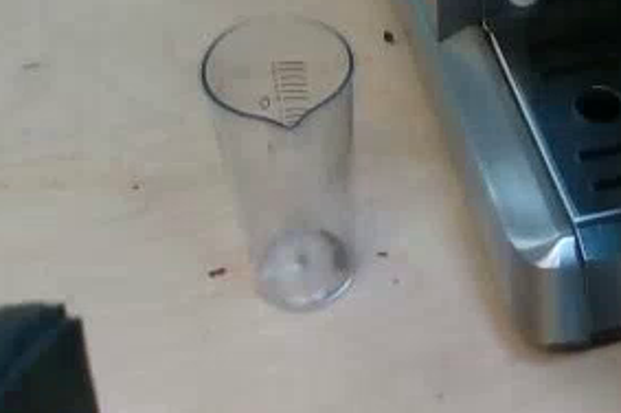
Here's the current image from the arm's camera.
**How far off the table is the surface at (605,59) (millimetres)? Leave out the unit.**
56

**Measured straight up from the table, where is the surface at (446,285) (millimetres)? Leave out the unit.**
0

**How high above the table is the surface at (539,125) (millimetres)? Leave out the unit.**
56

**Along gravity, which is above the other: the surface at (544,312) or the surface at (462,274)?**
surface at (544,312)

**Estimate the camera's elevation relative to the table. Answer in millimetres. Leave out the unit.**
423

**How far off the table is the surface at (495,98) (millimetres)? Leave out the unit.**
52

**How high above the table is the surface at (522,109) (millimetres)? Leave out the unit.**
55

